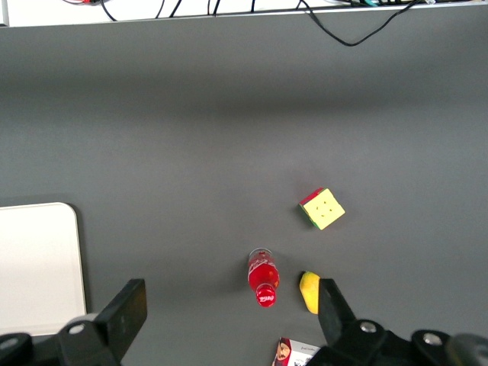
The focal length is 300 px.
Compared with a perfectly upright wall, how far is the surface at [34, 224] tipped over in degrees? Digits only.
90
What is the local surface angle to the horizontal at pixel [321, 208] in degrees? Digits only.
2
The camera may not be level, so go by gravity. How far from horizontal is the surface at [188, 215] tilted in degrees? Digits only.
0
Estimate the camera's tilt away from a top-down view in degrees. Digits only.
1
